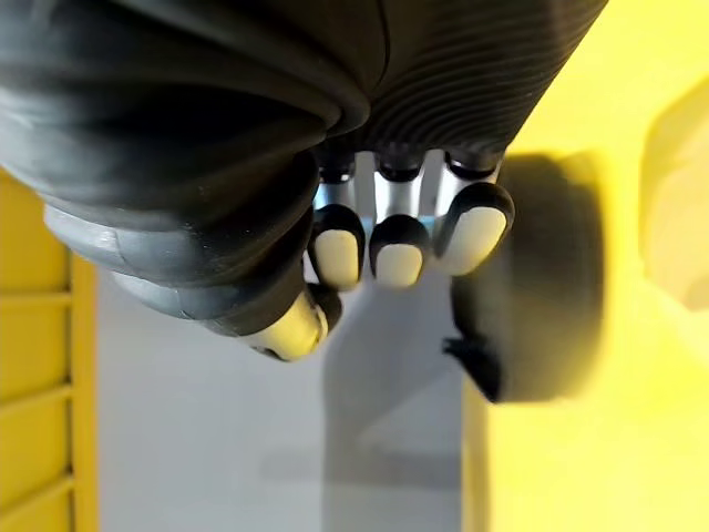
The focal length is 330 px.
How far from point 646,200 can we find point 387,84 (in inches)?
4.04

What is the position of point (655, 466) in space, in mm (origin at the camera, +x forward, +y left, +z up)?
(108, -100, -60)

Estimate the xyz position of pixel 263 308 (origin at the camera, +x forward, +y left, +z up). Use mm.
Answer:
(75, 19, -7)

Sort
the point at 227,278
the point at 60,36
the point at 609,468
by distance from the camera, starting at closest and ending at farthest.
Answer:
the point at 60,36 < the point at 227,278 < the point at 609,468

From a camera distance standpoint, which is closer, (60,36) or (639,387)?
(60,36)

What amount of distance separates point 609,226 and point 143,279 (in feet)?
0.50

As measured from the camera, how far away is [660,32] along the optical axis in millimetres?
102

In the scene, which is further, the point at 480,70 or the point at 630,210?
the point at 630,210

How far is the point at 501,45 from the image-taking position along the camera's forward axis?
0.202ft

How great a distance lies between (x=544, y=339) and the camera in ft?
0.54

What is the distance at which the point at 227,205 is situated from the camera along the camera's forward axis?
2.04 inches

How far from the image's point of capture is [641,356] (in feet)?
0.38

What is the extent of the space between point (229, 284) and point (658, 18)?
0.15m

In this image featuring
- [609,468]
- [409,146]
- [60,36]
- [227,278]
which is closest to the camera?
[60,36]

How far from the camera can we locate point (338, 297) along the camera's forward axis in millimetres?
130

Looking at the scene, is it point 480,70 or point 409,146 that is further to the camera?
point 409,146

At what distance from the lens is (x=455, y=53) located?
2.42 inches

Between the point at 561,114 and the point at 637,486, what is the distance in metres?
0.15

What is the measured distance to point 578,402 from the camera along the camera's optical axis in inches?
5.64

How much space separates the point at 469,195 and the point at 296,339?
68mm

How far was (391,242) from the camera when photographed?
11.0 cm

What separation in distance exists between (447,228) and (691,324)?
0.08 metres

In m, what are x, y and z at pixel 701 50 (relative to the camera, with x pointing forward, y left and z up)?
(0.091, -0.100, 0.065)
